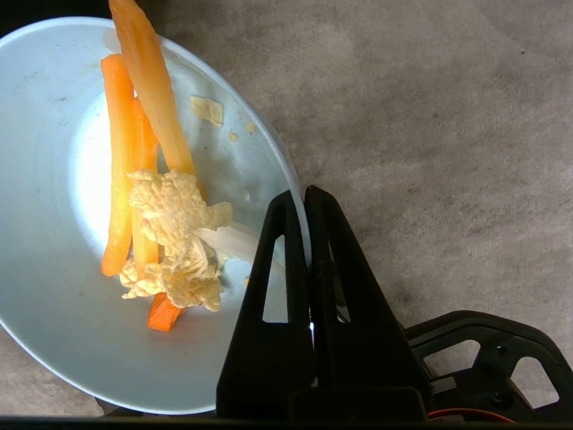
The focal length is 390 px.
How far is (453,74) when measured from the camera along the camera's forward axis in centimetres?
64.0

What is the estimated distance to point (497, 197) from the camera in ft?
2.278

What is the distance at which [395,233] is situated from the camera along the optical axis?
733 mm

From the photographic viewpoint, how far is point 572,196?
67.9 centimetres

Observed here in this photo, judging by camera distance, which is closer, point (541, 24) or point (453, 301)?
point (541, 24)

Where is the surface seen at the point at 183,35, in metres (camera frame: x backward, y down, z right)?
(-0.662, -0.313, -0.180)

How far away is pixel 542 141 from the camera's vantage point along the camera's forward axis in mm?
657

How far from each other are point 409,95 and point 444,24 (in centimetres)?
11.8

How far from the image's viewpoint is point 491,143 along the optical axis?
66.6 centimetres

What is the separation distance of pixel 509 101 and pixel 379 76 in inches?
8.49

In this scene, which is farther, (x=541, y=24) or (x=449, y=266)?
(x=449, y=266)

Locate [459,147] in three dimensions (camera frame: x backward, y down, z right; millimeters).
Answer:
(-674, -117, 298)

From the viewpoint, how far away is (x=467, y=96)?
2.125ft

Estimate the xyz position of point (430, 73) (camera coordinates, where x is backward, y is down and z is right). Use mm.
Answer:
(-642, -234, 238)

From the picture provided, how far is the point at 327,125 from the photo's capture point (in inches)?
26.92

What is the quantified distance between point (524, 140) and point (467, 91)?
12.9cm

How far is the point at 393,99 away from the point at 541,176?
289mm

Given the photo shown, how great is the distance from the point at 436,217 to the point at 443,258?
0.085 meters

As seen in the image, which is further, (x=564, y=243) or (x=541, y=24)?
(x=564, y=243)

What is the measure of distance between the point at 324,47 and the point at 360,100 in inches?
4.22

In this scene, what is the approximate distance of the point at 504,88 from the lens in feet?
2.091
